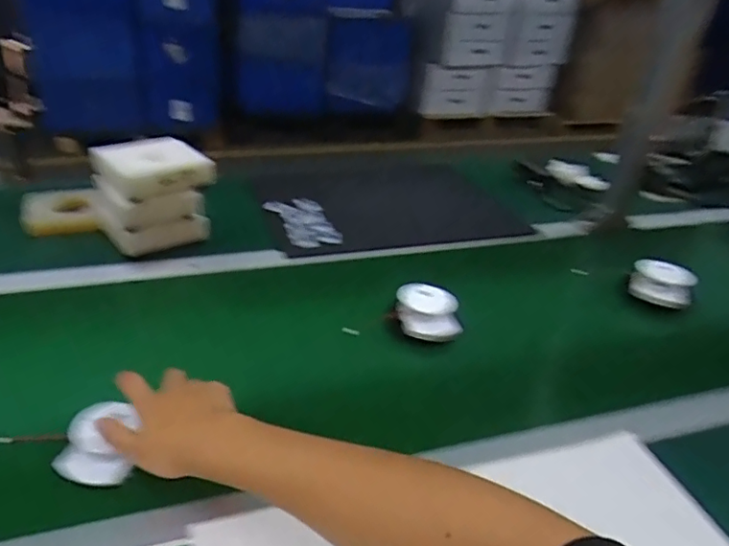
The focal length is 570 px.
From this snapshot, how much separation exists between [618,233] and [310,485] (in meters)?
0.983

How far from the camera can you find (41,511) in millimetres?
814

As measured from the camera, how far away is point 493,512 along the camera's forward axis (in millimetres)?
339

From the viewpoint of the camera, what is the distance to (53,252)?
35.18 inches

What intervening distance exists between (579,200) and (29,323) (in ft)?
3.511

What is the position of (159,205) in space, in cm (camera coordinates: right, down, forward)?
(-31.1, -10.3, 83.7)

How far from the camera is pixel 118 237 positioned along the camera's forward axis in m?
0.842

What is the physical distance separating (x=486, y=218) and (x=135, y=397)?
0.772 meters

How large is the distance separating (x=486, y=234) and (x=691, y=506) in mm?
621

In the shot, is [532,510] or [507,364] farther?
[507,364]

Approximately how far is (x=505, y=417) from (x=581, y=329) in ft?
0.894

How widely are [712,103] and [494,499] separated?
1.755m

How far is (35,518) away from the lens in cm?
80.7

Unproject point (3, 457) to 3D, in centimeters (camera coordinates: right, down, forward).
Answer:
(-54.5, 27.9, 81.3)

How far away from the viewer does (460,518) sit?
33.9 cm

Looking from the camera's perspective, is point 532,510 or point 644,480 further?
point 644,480

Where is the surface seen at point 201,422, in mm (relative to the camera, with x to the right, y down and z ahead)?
(-136, 125, 463)

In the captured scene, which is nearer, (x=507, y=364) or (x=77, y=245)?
(x=77, y=245)

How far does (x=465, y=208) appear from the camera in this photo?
1132 mm

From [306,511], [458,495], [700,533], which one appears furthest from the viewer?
[700,533]

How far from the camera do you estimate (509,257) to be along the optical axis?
1.019 meters

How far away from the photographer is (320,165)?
52.58 inches

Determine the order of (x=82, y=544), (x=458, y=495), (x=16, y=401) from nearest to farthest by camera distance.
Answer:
(x=458, y=495) → (x=82, y=544) → (x=16, y=401)
